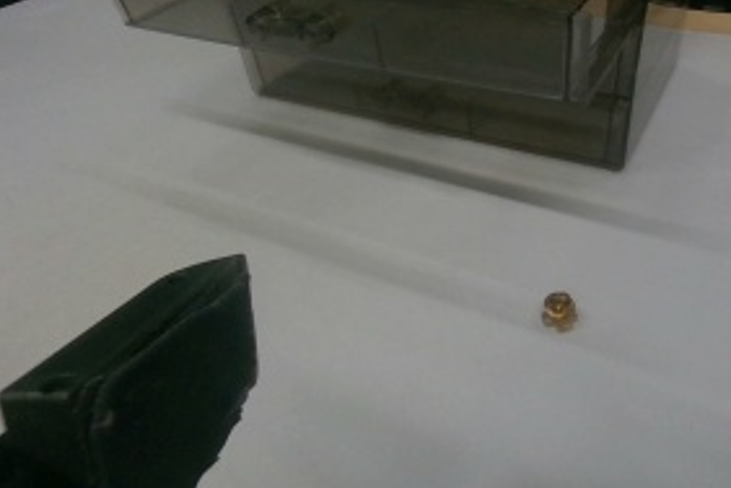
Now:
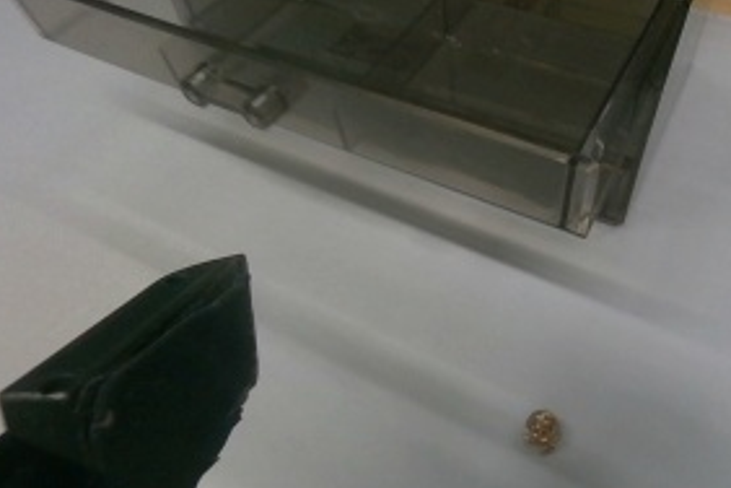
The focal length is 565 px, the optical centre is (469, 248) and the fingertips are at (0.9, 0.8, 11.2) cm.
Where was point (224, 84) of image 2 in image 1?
[282, 21]
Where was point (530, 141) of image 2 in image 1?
[534, 9]
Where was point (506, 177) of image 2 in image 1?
[517, 54]
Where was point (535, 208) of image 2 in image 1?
[542, 80]
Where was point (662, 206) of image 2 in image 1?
[658, 158]
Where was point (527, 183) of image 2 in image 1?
[534, 58]
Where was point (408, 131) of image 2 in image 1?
[434, 29]
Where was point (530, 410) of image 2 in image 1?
[546, 294]
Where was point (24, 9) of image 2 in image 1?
[119, 0]
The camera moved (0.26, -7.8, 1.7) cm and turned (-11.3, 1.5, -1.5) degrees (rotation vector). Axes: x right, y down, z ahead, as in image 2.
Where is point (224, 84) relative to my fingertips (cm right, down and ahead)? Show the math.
Match in image 1: (282, 21)
Lens distortion: small
Without the rotation = (282, 21) rotated by (11.3, -1.5, 1.5) degrees = (252, -131)
Disparity in y = -131 - 84 = -215 px
Pixels from centre = -131 - 248 = -379 px
Depth = (focal length * move down - pixels from centre * move ahead) / disparity = (565 * (-7.8) - (-379) * 1.7) / (-215) = (-4407 - (-644.3)) / (-215) = -3762.7 / (-215) = 17.5 cm
Right of the camera = (x - centre x) * depth / focal length = (224 - 469) * 17.5 / 565 = -7.6 cm
Down from the camera = (y - centre y) * depth / focal length = (84 - 248) * 17.5 / 565 = -5.1 cm
From the fingertips = (right, down, depth) - fingertips = (-7.6, -5.1, 17.5) - (0.9, 0.8, 11.2) = (-8.5, -5.9, 6.3) cm
Between the fingers? no
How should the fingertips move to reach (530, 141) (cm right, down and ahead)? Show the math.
Match in image 1: (534, 9)
Lens distortion: small
Without the rotation = (534, 9) rotated by (11.3, -1.5, 1.5) degrees = (534, -133)
Disparity in y = -133 - 141 = -274 px
Pixels from centre = -133 - 248 = -381 px
Depth = (focal length * move down - pixels from centre * move ahead) / disparity = (565 * (-7.8) - (-381) * 1.7) / (-274) = (-4407 - (-647.7)) / (-274) = -3759.3 / (-274) = 13.7 cm
Right of the camera = (x - centre x) * depth / focal length = (530 - 469) * 13.7 / 565 = 1.5 cm
Down from the camera = (y - centre y) * depth / focal length = (141 - 248) * 13.7 / 565 = -2.6 cm
From the fingertips = (right, down, depth) - fingertips = (1.5, -2.6, 13.7) - (0.9, 0.8, 11.2) = (0.6, -3.4, 2.5) cm
Between the fingers? no
